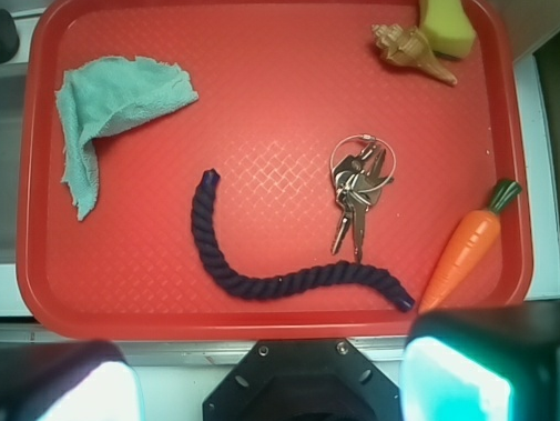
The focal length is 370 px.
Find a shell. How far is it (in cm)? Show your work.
Pixel: (410, 49)
Edge pixels: (409, 67), (422, 32)
Size in the image = sqrt((422 - 409)**2 + (67 - 32)**2) = 37 px
True size ~ 2.9 cm
Depth = focal length * true size / size in the image = 370 * 2.9 / 37 = 29.0 cm
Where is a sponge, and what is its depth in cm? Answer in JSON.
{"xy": [446, 17], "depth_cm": 29.2}
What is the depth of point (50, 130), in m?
0.31
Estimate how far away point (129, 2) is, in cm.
32.1
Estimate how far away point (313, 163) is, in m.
0.31
